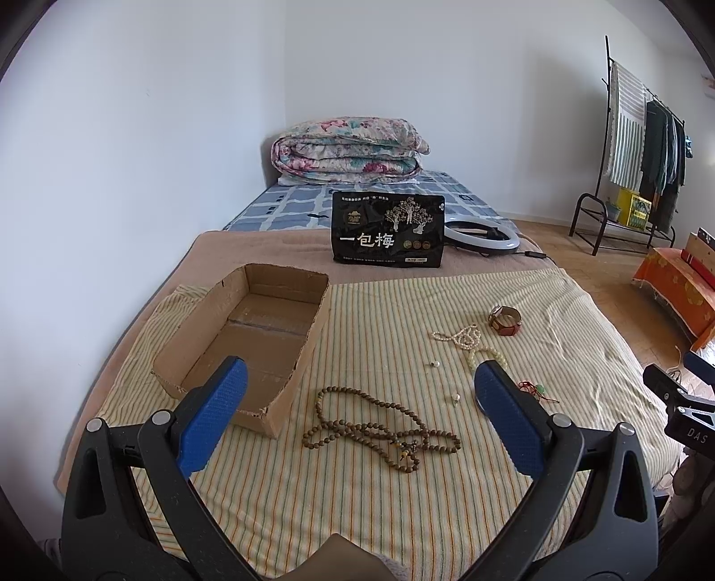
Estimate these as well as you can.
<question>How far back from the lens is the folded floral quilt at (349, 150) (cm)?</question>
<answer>118.0 centimetres</answer>
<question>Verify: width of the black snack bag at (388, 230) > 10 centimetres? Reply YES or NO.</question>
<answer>YES</answer>
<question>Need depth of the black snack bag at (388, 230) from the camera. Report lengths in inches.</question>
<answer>22.2 inches</answer>
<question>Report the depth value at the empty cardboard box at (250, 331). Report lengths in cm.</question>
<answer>39.7 centimetres</answer>
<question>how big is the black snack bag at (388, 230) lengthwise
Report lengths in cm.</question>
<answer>23.6 centimetres</answer>
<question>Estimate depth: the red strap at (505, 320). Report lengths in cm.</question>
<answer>43.1 centimetres</answer>
